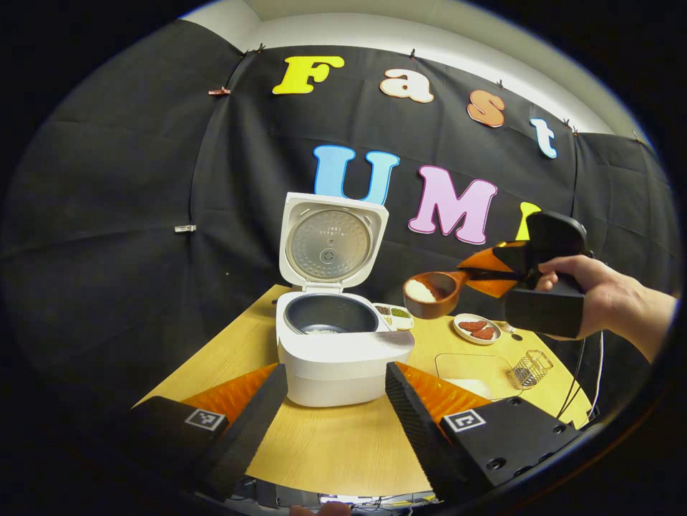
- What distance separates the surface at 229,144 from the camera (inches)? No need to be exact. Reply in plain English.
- Somewhere near 30 inches.
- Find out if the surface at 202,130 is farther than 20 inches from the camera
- yep
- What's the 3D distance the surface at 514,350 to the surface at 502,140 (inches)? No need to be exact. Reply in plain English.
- About 38 inches apart.
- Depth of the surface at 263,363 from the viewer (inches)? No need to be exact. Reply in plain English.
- About 18 inches from the camera.
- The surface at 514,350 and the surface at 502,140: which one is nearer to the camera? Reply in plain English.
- The nearer one is the surface at 514,350.
